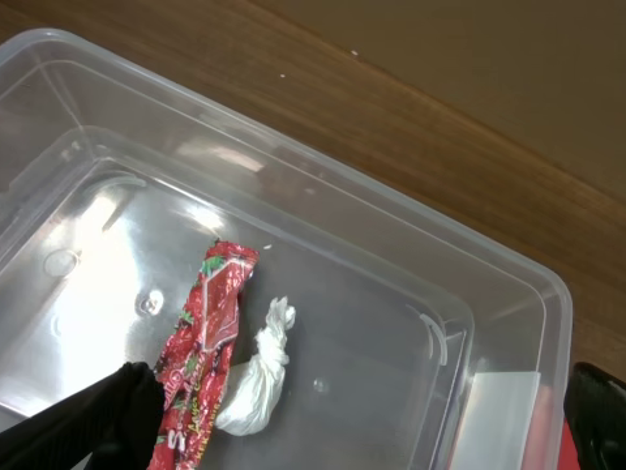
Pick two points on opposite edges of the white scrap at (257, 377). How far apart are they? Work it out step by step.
Actual size: about 8.0 cm
Endpoints: (239, 435), (282, 298)
Apparent size = sqrt((282 - 239)^2 + (435 - 298)^2) = 144 px
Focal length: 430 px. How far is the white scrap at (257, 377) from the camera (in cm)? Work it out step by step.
Depth = focal length * actual size / apparent size = 430 * 8.0 / 144 = 23.9 cm
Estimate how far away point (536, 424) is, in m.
0.203
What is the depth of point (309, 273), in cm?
30.1
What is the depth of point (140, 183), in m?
0.295
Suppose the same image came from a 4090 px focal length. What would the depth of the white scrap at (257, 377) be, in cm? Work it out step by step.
Depth = focal length * actual size / apparent size = 4090 * 8.0 / 144 = 227.2 cm
